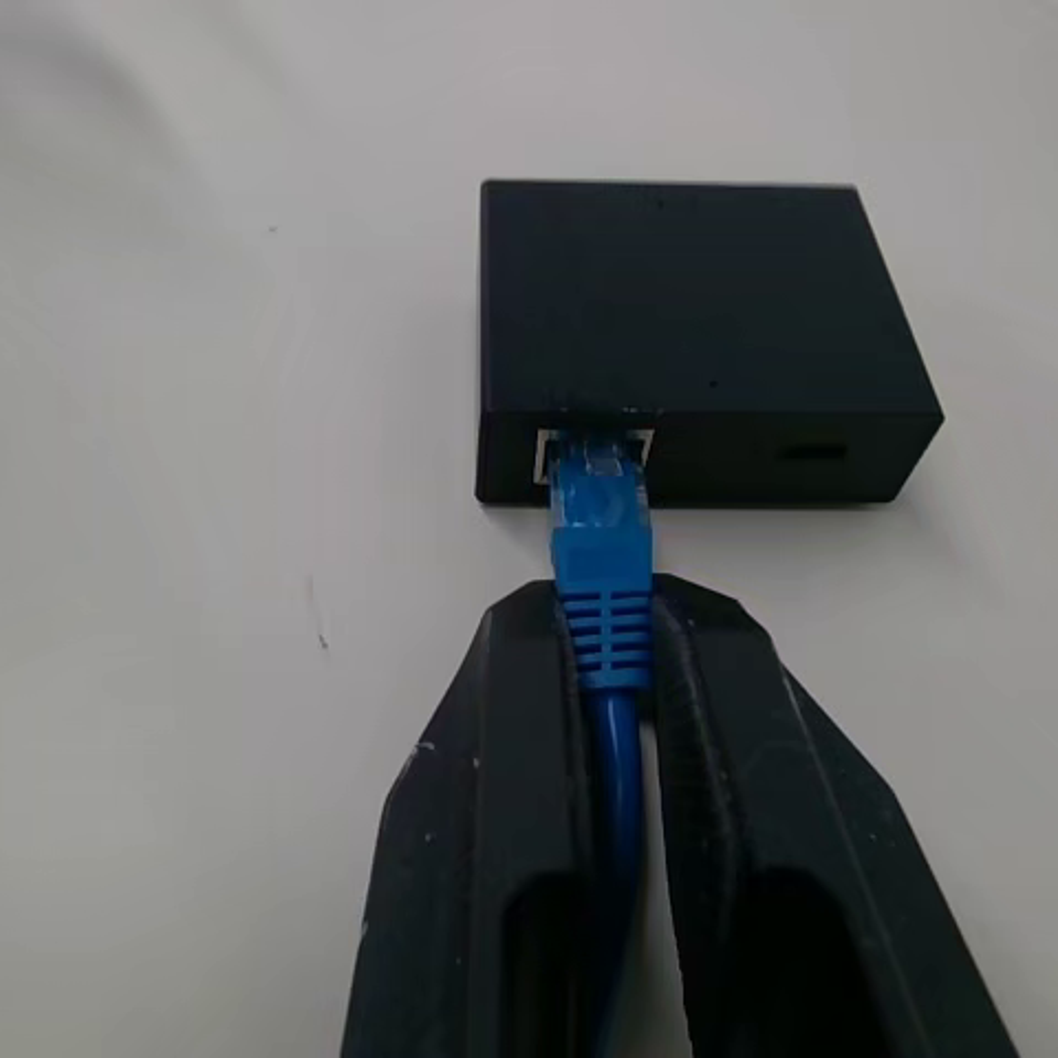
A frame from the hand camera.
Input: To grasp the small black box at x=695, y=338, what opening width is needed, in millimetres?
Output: Just about 54 millimetres.
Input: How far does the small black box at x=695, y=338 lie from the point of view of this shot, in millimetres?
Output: That's 106 millimetres.
